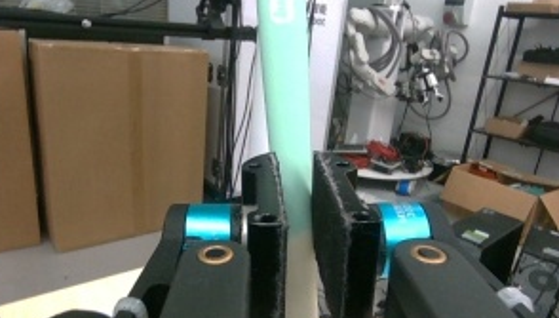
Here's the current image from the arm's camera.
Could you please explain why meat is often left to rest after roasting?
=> Resting lets the juices settle back through the meat, so less is lost when it is carved.
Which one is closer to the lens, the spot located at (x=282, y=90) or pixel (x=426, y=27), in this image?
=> The spot located at (x=282, y=90)
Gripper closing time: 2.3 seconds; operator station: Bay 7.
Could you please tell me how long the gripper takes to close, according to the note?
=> 2.3 seconds.
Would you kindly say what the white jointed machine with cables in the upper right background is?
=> It appears to be a robot arm.
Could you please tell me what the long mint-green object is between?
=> Between the two black gripper jaws.
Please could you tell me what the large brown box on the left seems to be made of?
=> It seems to be made of cardboard.
